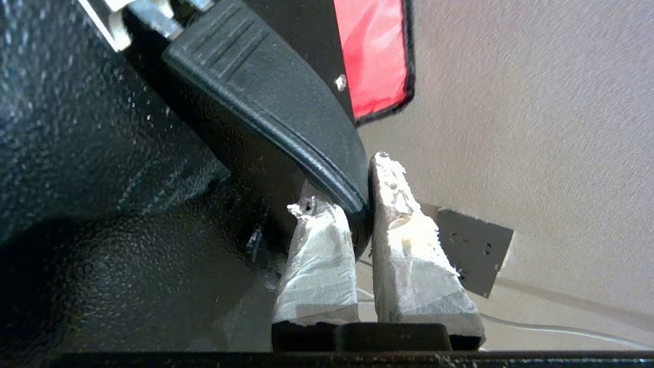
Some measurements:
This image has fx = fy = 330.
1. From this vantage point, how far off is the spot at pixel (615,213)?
~33.7 centimetres.
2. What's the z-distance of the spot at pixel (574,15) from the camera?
~24.2 centimetres.
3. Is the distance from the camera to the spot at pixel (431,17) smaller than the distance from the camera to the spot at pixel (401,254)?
No.
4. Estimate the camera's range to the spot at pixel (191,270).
~10.7 centimetres.
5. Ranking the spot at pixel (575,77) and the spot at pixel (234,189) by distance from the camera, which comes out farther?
The spot at pixel (575,77).
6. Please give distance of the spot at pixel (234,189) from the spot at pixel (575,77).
~29.7 centimetres.
